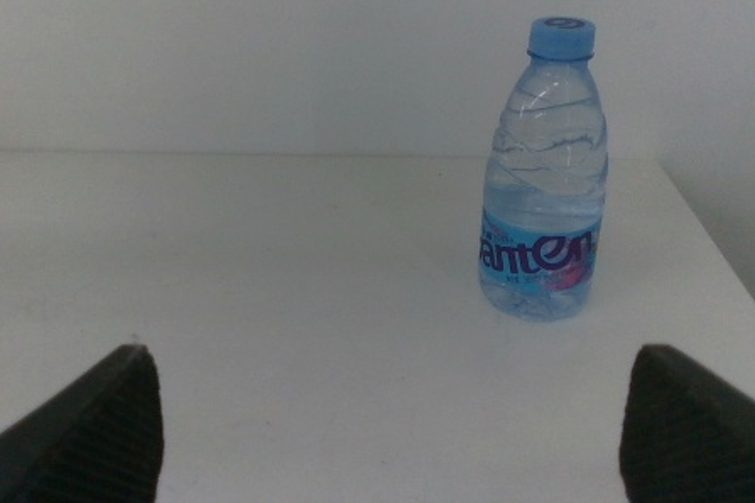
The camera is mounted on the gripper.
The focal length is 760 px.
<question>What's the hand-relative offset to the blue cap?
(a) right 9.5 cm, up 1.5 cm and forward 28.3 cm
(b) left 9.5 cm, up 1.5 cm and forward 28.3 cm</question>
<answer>a</answer>
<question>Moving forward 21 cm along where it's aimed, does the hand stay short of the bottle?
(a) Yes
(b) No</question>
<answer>a</answer>
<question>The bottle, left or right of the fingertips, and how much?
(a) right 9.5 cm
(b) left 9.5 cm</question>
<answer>a</answer>
